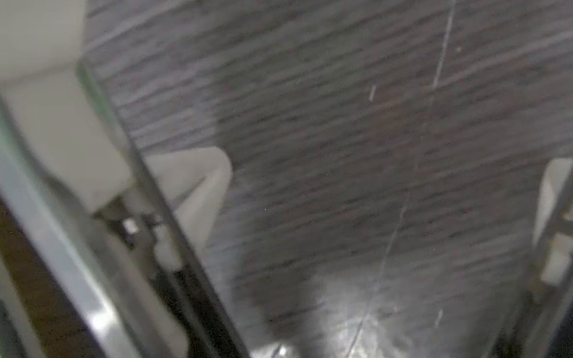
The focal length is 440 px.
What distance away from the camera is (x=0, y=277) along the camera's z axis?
106 mm

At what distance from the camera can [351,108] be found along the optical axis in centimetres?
9.0

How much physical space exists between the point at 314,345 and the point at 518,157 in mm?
61

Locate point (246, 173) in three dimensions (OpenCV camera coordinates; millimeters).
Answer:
(-8, -1, 100)

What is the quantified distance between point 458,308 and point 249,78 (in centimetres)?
6.6

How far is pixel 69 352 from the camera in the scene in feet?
0.410

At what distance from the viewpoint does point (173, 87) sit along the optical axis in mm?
99

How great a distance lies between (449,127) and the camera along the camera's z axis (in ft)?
0.279

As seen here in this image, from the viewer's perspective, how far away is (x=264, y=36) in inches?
3.57

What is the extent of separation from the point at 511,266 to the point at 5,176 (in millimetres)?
88

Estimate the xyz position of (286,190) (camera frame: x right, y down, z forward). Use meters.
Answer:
(0.001, 0.002, 0.099)

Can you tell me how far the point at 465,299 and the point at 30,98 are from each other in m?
0.086

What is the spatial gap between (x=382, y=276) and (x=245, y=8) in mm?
61

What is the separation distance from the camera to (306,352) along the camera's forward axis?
108mm

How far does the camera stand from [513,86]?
79 millimetres

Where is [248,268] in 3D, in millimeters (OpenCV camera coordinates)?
(-7, 19, 106)

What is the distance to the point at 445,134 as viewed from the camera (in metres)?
0.086
